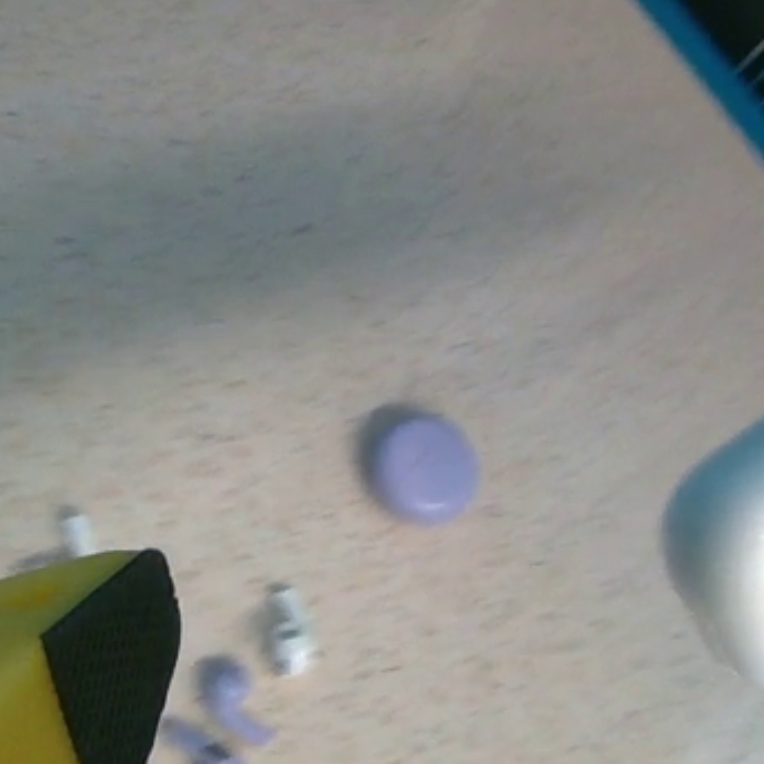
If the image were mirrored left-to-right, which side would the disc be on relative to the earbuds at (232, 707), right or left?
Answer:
left
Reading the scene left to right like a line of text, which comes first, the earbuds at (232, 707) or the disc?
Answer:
the earbuds
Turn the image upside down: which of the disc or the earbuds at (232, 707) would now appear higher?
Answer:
the earbuds
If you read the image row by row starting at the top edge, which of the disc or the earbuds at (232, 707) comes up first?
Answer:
the disc
